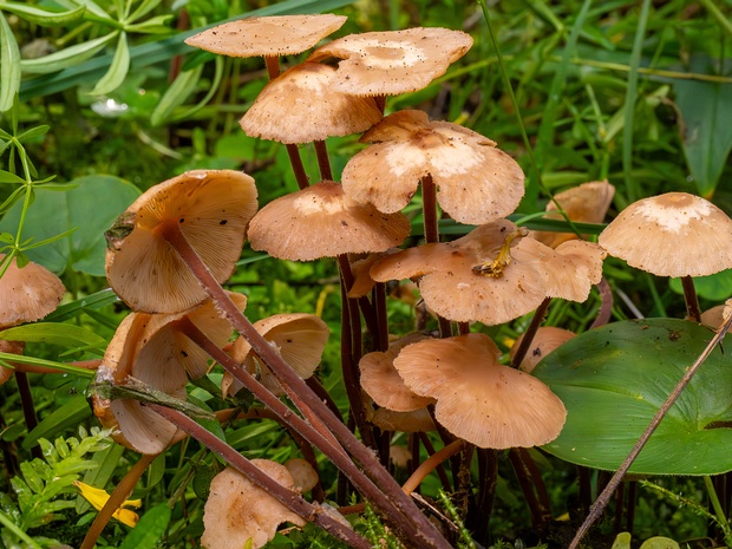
**In the real world, how wide is the glossy leaf located at column 115, row 69 in millimeters?**
5 mm

**Please estimate the real-world length of the tan mushroom cap located at column 437, row 157, taking its longest visible dimension. [millimeters]**
33 mm

**I need to know which is nearer the camera, the tan mushroom cap located at column 437, row 157 or the glossy leaf located at column 115, row 69.**
the tan mushroom cap

